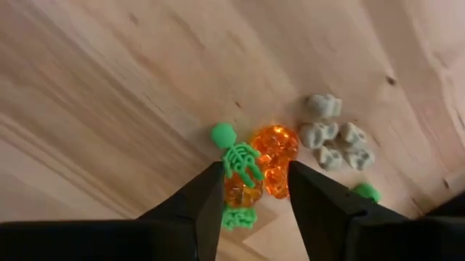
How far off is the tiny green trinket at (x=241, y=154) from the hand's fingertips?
Looks like 0.013 m.
